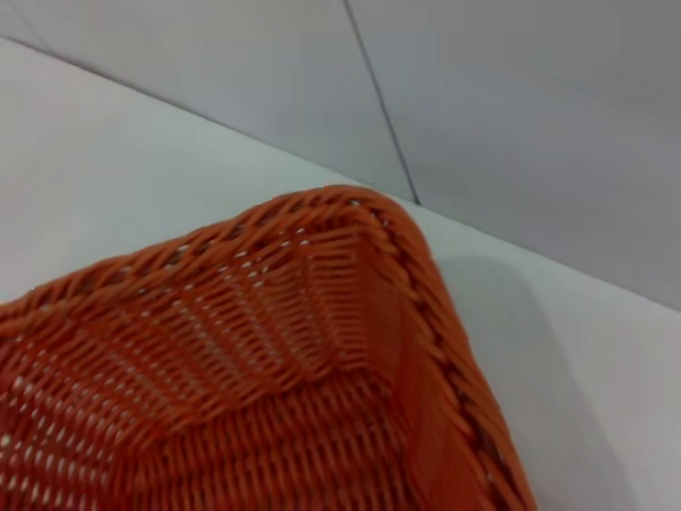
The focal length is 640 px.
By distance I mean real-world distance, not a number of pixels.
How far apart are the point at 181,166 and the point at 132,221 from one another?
0.05 meters

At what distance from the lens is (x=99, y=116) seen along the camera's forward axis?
51.2 cm

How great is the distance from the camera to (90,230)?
437 millimetres

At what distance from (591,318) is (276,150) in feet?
0.74

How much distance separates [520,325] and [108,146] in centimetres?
33.7

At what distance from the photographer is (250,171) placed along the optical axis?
425mm

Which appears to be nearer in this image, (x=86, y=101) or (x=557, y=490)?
(x=557, y=490)

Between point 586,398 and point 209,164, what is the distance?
11.18 inches

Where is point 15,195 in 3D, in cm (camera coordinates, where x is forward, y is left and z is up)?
(48.5, 24.7, 4.6)

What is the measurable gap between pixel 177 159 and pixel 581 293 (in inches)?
11.28

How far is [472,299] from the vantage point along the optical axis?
325mm

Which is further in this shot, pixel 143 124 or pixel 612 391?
pixel 143 124

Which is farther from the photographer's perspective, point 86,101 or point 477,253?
point 86,101

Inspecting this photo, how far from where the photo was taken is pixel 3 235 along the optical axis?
0.46 meters

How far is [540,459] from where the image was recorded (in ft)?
0.90

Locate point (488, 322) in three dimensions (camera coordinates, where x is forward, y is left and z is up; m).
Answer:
(0.315, -0.069, -0.032)

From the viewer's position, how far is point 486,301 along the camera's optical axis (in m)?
0.32

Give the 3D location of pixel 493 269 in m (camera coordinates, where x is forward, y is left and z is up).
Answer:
(0.331, -0.075, -0.007)

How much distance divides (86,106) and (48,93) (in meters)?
0.06

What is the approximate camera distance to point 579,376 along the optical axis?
0.29m

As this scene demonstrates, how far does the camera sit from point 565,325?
30.3 centimetres
